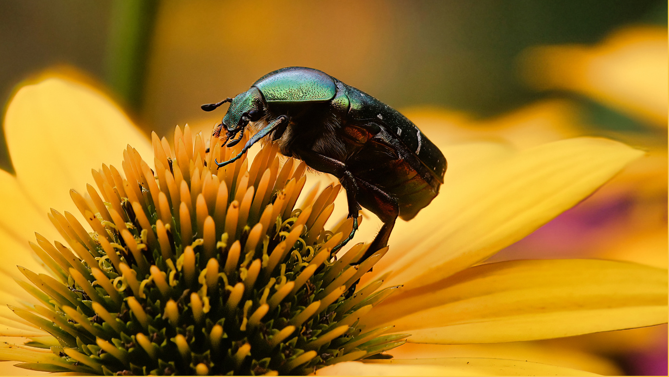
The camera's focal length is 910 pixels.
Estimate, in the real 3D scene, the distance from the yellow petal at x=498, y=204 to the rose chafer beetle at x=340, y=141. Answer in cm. approx. 1.3 cm
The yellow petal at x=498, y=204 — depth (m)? approx. 0.068 m
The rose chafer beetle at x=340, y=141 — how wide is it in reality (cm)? approx. 1.1 cm
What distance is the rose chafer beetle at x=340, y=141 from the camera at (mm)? approx. 66 mm
